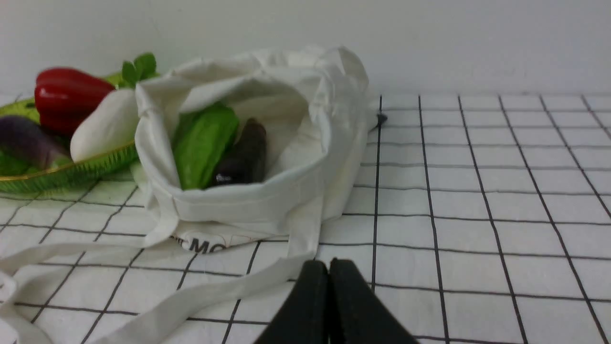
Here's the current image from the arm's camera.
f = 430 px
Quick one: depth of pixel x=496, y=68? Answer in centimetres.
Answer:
52.1 cm.
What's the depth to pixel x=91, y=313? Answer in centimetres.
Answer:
28.5 cm.
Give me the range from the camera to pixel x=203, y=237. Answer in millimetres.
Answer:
332 mm.
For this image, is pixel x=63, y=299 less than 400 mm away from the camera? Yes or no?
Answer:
Yes.
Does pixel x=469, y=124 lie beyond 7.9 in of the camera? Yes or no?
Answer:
Yes.
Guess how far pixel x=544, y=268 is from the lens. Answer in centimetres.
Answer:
30.5 cm.
